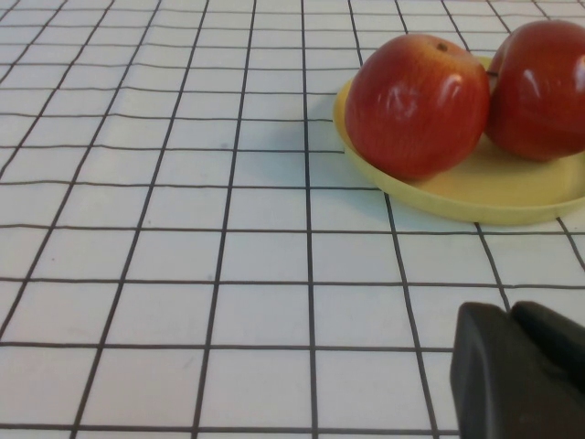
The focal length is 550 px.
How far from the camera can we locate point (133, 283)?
11.22 inches

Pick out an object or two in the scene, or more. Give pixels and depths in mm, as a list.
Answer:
- yellow plate (475, 196): 333 mm

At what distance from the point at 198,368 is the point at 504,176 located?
8.74 inches

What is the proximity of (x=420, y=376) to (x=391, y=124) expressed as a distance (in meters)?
0.14

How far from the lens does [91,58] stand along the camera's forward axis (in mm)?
476

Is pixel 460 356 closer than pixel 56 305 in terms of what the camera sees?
Yes

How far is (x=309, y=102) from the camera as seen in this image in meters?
0.42

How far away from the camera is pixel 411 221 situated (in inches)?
12.60

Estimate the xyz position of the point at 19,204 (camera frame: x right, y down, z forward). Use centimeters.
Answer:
(-16.1, -1.3, 33.2)

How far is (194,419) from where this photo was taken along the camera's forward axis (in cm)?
22.9

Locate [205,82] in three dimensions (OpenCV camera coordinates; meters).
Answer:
(-0.067, -0.116, 0.444)

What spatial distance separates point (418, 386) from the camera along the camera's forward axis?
0.24 meters

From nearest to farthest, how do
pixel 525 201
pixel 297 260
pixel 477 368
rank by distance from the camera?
pixel 477 368, pixel 297 260, pixel 525 201

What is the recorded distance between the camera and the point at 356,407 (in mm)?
233

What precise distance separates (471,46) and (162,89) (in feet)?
0.90

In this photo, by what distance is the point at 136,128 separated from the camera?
39.4 centimetres

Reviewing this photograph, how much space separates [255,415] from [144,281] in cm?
9.7
